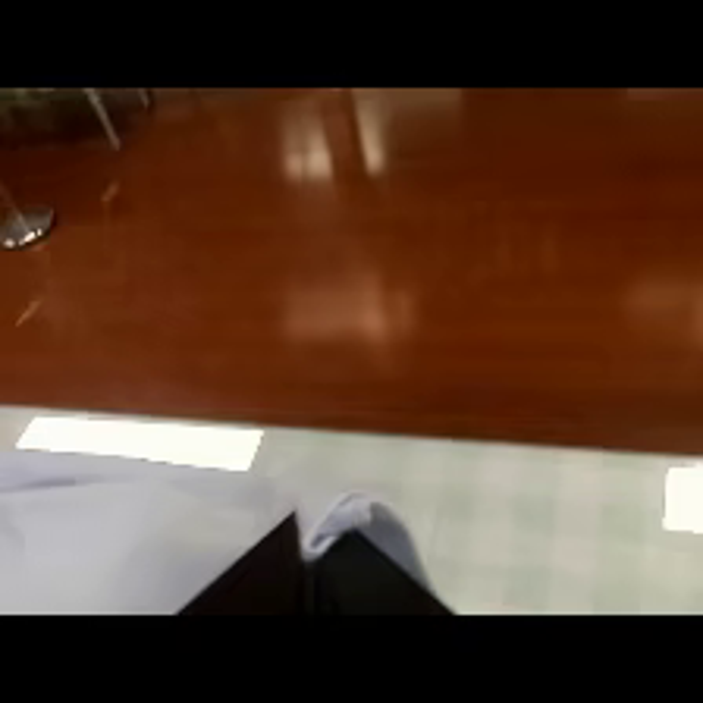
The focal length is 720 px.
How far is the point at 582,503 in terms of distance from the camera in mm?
689

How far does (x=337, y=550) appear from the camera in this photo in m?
0.165

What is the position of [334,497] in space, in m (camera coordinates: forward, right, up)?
(0.757, 0.031, -0.113)

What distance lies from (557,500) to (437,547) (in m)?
0.124

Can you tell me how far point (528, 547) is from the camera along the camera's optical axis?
0.677 metres

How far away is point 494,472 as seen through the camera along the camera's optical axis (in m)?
0.732

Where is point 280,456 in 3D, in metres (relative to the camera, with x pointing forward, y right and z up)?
(0.804, -0.027, -0.074)

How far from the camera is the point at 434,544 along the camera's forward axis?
0.700 metres

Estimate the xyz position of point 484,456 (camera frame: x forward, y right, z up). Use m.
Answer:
(0.747, 0.187, -0.069)

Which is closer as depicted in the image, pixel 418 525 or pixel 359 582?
pixel 359 582

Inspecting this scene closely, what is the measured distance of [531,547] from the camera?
676 mm

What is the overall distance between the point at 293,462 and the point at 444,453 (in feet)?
0.538

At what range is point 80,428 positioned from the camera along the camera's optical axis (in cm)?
90.0

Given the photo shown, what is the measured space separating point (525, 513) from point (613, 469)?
0.320 feet

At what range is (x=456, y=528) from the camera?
2.311ft

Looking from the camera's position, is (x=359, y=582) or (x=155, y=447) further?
(x=155, y=447)

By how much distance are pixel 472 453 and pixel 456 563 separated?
12.4 cm

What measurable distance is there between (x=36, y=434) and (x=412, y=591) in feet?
2.786

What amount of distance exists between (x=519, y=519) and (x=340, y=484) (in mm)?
185

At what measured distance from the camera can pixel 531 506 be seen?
70.0cm
